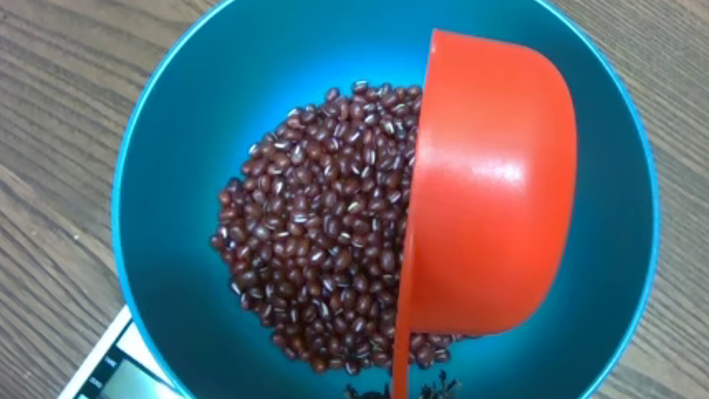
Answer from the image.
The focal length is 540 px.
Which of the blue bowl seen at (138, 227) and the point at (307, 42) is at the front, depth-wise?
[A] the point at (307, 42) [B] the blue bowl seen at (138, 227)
B
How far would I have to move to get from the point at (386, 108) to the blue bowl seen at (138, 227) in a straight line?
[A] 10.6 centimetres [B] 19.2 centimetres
A
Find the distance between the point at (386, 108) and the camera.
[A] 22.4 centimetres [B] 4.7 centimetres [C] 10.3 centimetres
A
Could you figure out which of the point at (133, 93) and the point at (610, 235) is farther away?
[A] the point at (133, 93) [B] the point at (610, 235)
A
